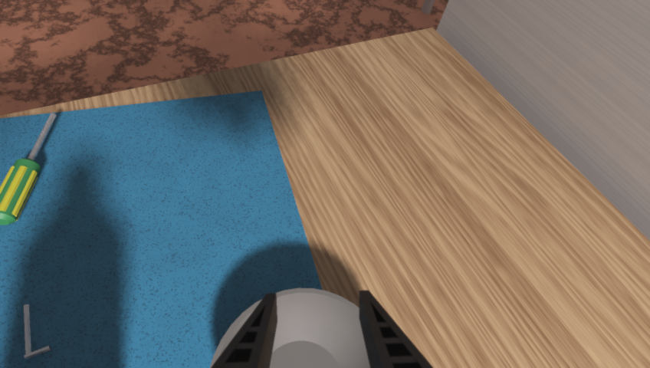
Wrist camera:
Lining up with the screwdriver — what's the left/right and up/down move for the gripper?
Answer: Left 22.3 centimeters, up 2.4 centimeters.
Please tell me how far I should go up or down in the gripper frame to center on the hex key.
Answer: Down 6.7 centimeters.
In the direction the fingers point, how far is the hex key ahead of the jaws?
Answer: About 9.6 centimeters.
